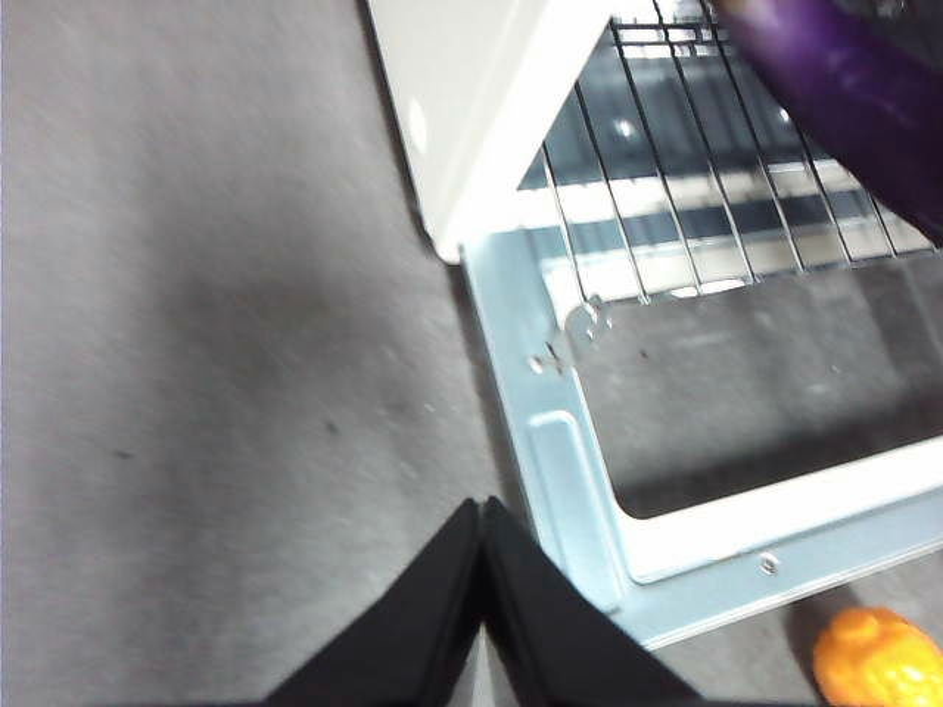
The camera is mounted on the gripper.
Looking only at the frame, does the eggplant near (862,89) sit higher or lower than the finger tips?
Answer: higher
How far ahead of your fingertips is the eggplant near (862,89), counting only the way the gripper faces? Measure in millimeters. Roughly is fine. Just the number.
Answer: 175
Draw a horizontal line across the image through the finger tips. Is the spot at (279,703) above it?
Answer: no
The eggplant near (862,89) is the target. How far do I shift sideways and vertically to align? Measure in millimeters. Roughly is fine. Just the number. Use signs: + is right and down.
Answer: (146, -76)
